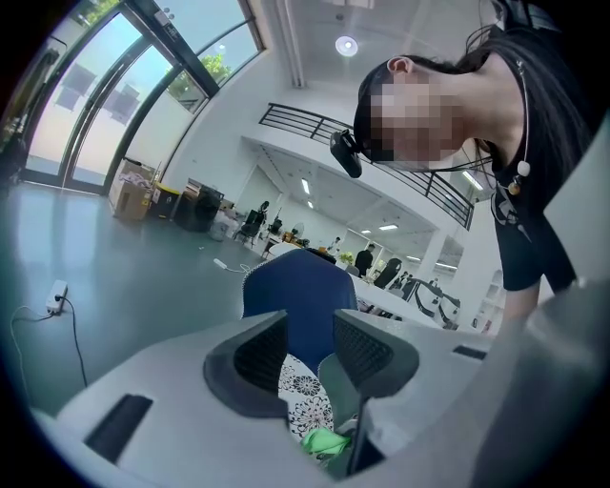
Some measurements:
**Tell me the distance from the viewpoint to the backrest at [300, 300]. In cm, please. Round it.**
48

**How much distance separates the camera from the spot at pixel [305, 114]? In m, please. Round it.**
2.91

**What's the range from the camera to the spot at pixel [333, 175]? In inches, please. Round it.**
139

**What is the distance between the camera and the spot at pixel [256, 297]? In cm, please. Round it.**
47

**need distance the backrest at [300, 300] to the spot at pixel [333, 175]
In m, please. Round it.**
3.66

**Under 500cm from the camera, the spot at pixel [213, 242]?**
yes

